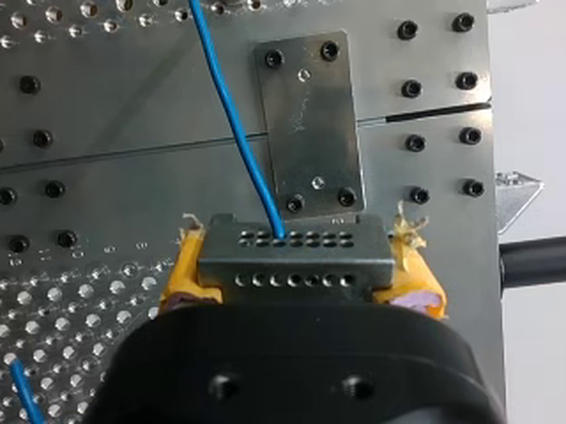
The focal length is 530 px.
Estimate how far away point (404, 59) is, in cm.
29.5
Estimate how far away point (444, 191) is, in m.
0.311
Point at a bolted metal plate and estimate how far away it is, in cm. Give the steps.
Location: (305, 64)
Endpoints: (299, 37), (323, 214)
Span in pixels = √((323 - 299)² + (214 - 37)²) = 179 px
Actual span ≈ 9.9 cm
Distance = focal length · actual span / span in pixels = 530 · 9.9 / 179 = 29.3 cm
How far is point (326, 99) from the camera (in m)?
0.296
